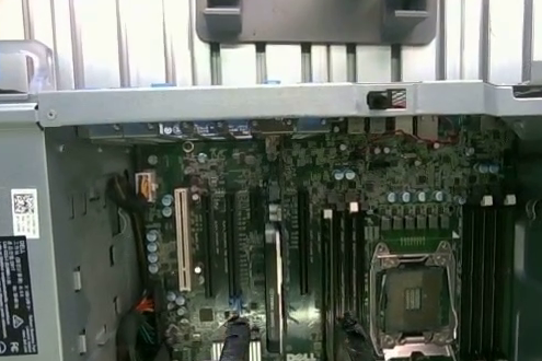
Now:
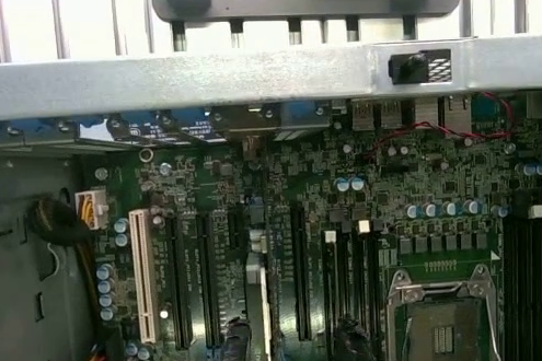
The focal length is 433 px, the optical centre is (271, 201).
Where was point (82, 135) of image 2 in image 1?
[161, 132]
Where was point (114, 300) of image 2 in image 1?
[159, 258]
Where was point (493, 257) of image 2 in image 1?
[454, 236]
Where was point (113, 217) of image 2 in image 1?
[160, 193]
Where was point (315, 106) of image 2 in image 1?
[321, 119]
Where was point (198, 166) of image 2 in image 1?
[228, 157]
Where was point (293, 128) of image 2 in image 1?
[304, 132]
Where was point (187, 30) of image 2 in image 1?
[222, 49]
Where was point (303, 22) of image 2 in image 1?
[313, 46]
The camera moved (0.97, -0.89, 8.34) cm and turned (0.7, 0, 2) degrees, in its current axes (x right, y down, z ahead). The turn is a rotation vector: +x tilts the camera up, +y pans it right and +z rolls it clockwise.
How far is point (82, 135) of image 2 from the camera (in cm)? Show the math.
Match in image 1: (161, 132)
Lens distortion: small
Without the rotation = (161, 132) rotated by (-0.7, 0, -2) degrees = (159, 141)
Shift in x = 159 - 82 = 77 px
Pixels from centre = 159 - 271 = -112 px
Depth = (focal length * move right - pixels from centre * move ahead) / shift = (433 * 0.97 - (-112) * 8.34) / 77 = (420.01 - (-934.08)) / 77 = 1354.09 / 77 = 17.6 cm
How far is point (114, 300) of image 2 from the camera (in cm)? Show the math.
Match in image 1: (159, 258)
Lens distortion: small
Without the rotation = (159, 258) rotated by (-0.7, 0, -2) degrees = (161, 267)
Shift in x = 161 - 114 = 47 px
Pixels from centre = 161 - 271 = -110 px
Depth = (focal length * move right - pixels from centre * move ahead) / shift = (433 * 0.97 - (-110) * 8.34) / 47 = (420.01 - (-917.4)) / 47 = 1337.41 / 47 = 28.5 cm
